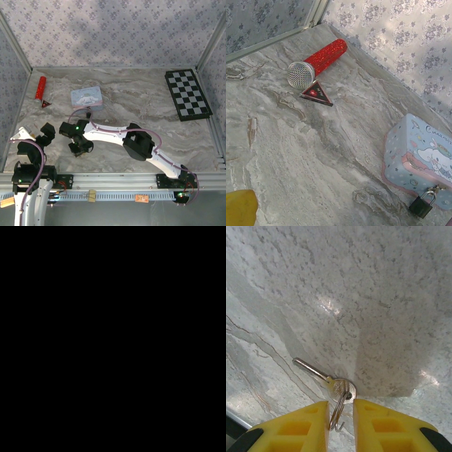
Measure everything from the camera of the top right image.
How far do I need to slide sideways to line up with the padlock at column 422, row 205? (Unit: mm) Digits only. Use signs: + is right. 117
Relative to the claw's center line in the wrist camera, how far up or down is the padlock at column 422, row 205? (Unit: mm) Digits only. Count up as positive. -210
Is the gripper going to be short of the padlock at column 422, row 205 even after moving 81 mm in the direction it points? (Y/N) Y
